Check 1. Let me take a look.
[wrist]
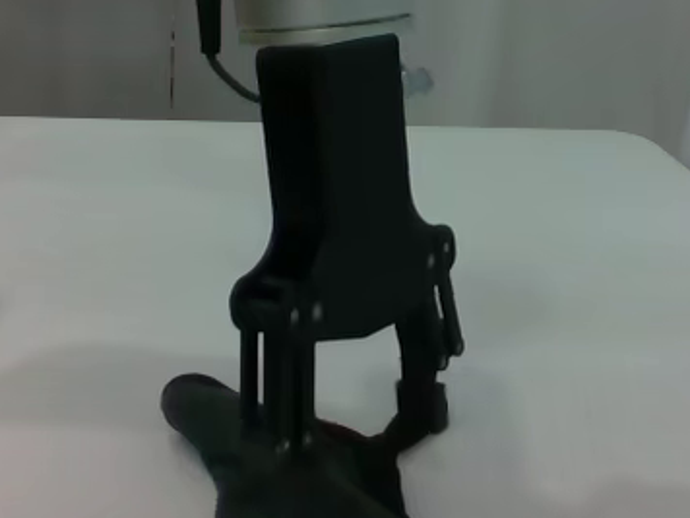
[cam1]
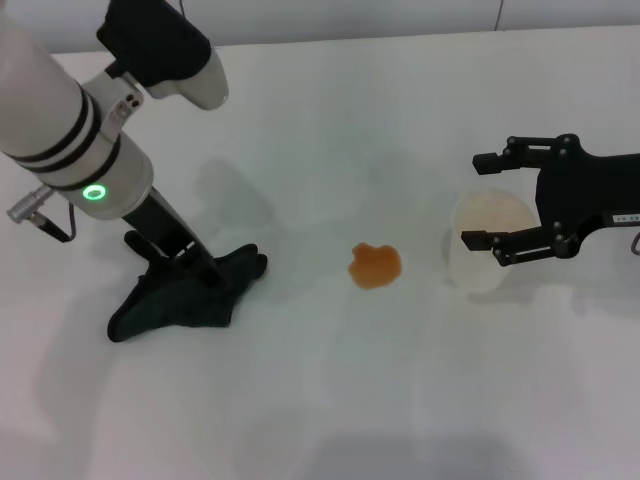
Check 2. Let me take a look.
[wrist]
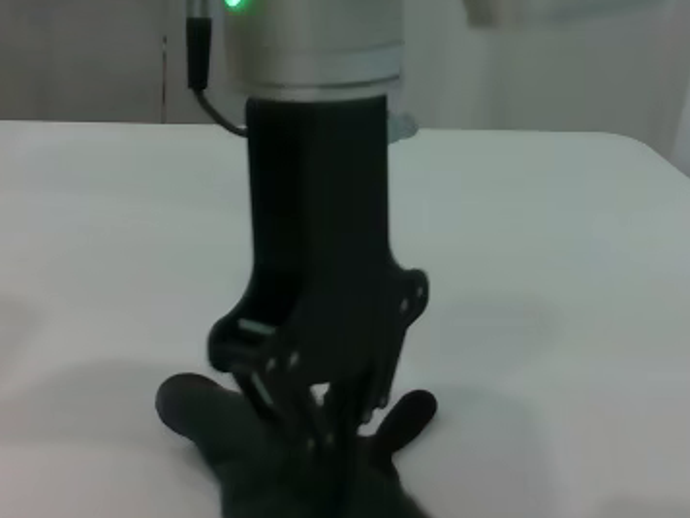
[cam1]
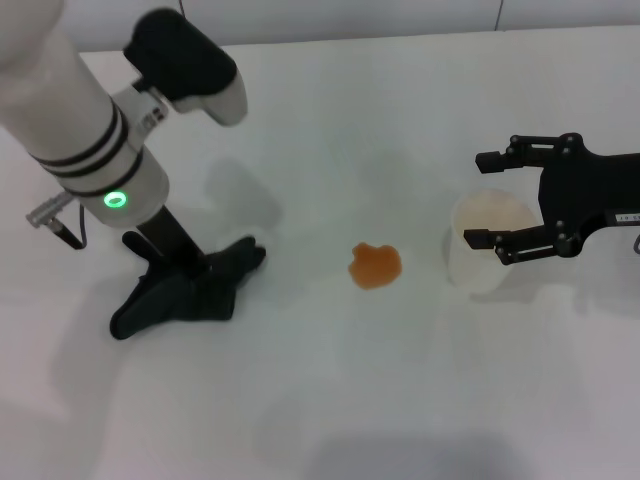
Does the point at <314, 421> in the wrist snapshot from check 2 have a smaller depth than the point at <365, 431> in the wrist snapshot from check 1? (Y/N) Y.
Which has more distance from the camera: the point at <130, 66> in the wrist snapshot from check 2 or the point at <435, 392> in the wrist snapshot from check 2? The point at <130, 66> in the wrist snapshot from check 2.
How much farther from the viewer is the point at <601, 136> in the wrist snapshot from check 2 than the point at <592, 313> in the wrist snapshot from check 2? 253 mm.
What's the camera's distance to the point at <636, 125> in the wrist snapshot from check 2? 1032 mm.
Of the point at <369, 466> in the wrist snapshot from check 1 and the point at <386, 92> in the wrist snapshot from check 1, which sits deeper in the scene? The point at <369, 466> in the wrist snapshot from check 1.
